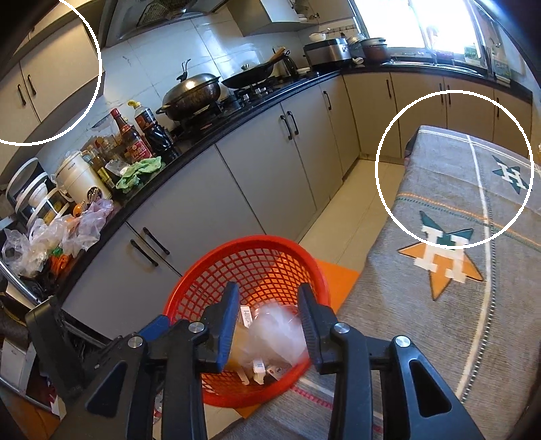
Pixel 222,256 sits 11.1 inches from the camera.
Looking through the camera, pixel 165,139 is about 28.1 inches away.
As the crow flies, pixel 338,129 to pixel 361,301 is 52.8 inches.
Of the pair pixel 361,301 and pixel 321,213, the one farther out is pixel 321,213.
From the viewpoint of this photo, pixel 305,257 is 8.4 inches away.
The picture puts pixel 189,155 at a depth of 23.6 inches.
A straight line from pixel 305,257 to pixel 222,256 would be 4.9 inches long.
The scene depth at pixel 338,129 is 47.2 inches.
